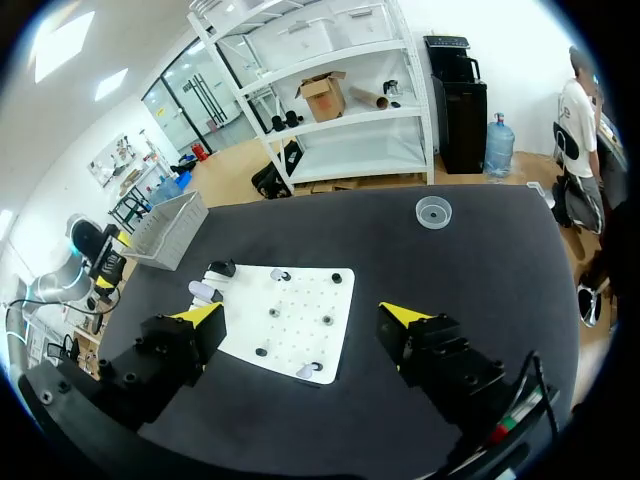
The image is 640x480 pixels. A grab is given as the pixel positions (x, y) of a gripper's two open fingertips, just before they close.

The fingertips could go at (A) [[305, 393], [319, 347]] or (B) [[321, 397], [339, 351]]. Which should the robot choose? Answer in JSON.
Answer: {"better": "A", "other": "misses"}

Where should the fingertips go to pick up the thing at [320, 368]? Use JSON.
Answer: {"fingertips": [[305, 386], [318, 354]]}

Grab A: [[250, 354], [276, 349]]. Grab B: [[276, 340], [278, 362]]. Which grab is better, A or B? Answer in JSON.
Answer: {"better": "A", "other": "misses"}

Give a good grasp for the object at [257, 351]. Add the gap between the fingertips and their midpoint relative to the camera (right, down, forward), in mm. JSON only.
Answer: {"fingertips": [[263, 342], [263, 363]], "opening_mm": 32, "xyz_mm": [-59, 162, 249]}

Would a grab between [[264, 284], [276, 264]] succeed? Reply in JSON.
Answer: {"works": false, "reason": "slips"}

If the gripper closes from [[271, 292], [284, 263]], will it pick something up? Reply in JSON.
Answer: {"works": true}

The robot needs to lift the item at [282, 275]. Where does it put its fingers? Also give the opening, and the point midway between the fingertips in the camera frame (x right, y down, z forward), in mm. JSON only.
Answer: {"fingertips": [[274, 288], [286, 267]], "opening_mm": 40, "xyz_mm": [-41, 69, 322]}

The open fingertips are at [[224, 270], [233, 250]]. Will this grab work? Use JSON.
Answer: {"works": false, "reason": "finger_hits_object"}

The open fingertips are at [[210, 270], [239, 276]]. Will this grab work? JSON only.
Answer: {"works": true}

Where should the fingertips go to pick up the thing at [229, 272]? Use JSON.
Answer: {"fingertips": [[219, 284], [233, 257]]}

